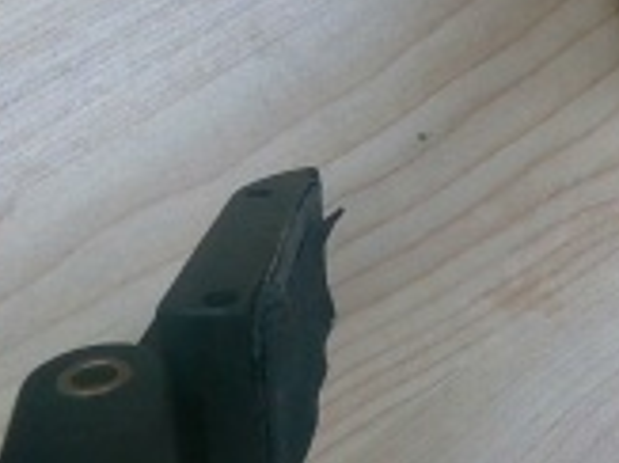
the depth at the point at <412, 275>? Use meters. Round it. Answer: roughly 0.19 meters
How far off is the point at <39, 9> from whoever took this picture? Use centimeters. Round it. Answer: roughly 21 centimeters
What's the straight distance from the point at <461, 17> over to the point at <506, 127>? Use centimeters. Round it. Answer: roughly 3 centimeters
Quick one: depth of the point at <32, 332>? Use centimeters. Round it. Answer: roughly 20 centimeters
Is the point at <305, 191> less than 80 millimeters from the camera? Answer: no
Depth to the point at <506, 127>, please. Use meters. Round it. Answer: roughly 0.20 meters
